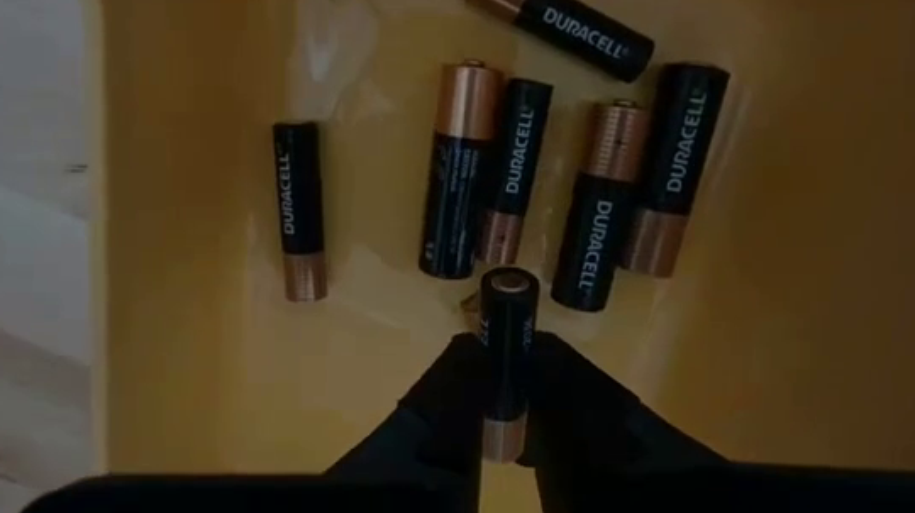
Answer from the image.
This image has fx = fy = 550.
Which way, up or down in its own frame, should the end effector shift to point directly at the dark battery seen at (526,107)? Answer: up
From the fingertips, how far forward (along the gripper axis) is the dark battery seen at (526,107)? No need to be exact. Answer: 0.03 meters
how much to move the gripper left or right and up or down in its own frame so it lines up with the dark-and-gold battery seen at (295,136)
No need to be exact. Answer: left by 0.04 meters, up by 0.04 meters
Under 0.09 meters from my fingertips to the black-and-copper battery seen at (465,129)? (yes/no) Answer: yes
